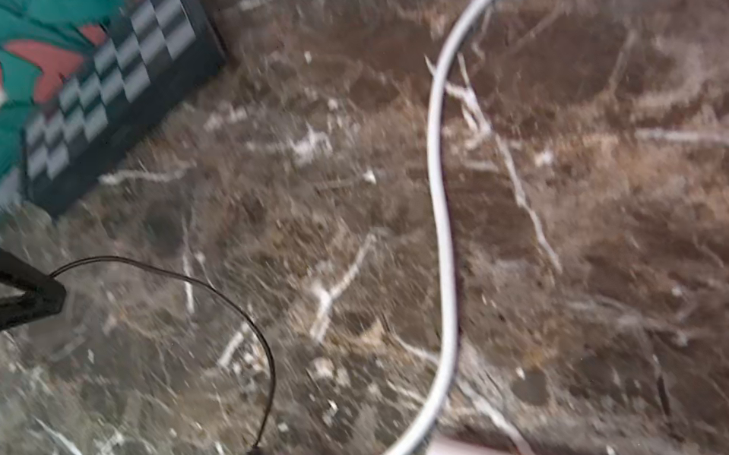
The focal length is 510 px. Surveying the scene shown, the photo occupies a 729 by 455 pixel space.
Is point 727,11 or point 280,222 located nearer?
point 727,11

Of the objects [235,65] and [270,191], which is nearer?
[270,191]

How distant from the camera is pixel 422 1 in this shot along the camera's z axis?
39.6 cm

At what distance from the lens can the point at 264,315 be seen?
0.328m

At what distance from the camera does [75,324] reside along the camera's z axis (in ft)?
1.329

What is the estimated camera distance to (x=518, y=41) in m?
0.344

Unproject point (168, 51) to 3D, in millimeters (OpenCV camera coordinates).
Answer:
(-178, -145, 455)

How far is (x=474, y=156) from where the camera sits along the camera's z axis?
12.57 inches

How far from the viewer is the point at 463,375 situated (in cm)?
26.3

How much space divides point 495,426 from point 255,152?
25.8 centimetres

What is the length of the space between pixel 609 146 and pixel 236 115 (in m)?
0.273

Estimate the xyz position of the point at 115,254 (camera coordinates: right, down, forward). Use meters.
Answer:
(-0.222, 0.022, 0.423)

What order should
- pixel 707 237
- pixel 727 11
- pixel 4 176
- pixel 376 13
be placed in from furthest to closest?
1. pixel 4 176
2. pixel 376 13
3. pixel 727 11
4. pixel 707 237

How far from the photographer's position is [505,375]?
10.05 inches

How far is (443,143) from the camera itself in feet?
1.090

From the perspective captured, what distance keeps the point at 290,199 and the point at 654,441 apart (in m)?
0.243

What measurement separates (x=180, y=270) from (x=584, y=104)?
0.281 m

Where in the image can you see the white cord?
[441,226]
